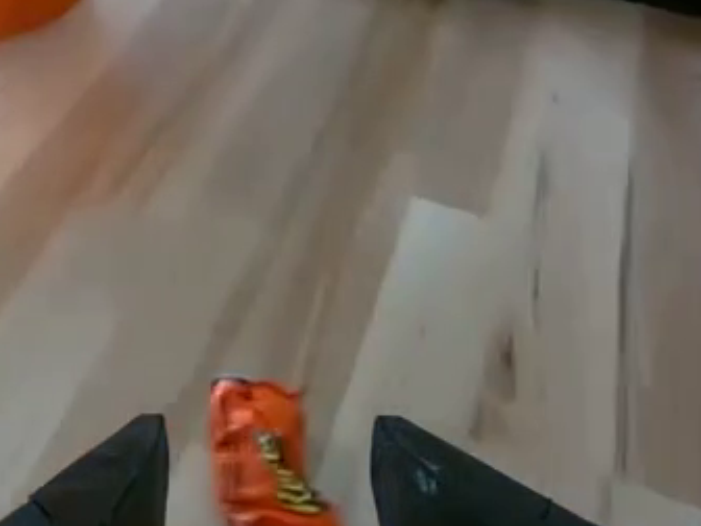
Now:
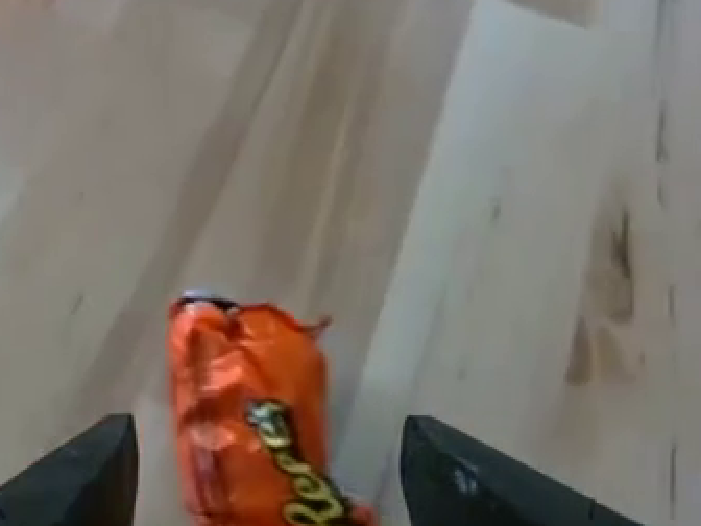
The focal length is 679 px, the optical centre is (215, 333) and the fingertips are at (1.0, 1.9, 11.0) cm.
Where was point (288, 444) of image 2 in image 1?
[279, 458]
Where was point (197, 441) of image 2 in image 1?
[224, 460]
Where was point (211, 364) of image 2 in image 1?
[233, 414]
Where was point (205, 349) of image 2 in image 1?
[230, 406]
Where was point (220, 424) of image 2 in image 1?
[238, 448]
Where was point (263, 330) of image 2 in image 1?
[265, 395]
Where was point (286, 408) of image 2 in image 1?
[278, 437]
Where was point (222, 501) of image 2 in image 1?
[238, 494]
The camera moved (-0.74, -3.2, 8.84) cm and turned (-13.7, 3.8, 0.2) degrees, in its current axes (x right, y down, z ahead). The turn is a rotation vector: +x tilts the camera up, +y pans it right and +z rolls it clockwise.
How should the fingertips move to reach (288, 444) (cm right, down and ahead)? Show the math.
Match in image 1: (279, 458)
Lens distortion: small
Without the rotation = (279, 458) rotated by (13.7, -3.8, -0.2) degrees = (233, 294)
Shift in y = 294 − 444 = -150 px
Pixels from centre = 294 − 333 = -39 px
Depth = (focal length × move down − pixels from centre × move ahead) / shift = (679 × (-3.2) − (-39) × 8.84) / (-150) = (-2172.8 − (-344.76)) / (-150) = -1828.04 / (-150) = 12.2 cm
Right of the camera = (x − centre x) × depth / focal length = (288 − 215) × 12.2 / 679 = 1.3 cm
Down from the camera = (y − centre y) × depth / focal length = (444 − 333) × 12.2 / 679 = 2.0 cm
Offset = (right, down, depth) − fingertips = (1.3, 2.0, 12.2) − (1.0, 1.9, 11.0) = (0.3, 0.1, 1.2) cm
Between the fingers? maybe
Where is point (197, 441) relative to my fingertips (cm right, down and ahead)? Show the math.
Match in image 1: (224, 460)
Lens distortion: small
Without the rotation = (224, 460) rotated by (13.7, -3.8, -0.2) degrees = (179, 296)
Shift in y = 296 − 441 = -145 px
Pixels from centre = 296 − 333 = -37 px
Depth = (focal length × move down − pixels from centre × move ahead) / shift = (679 × (-3.2) − (-37) × 8.84) / (-145) = (-2172.8 − (-327.08)) / (-145) = -1845.72 / (-145) = 12.7 cm
Right of the camera = (x − centre x) × depth / focal length = (197 − 215) × 12.7 / 679 = -0.3 cm
Down from the camera = (y − centre y) × depth / focal length = (441 − 333) × 12.7 / 679 = 2.0 cm
Offset = (right, down, depth) − fingertips = (-0.3, 2.0, 12.7) − (1.0, 1.9, 11.0) = (-1.3, 0.1, 1.7) cm
Between the fingers? no
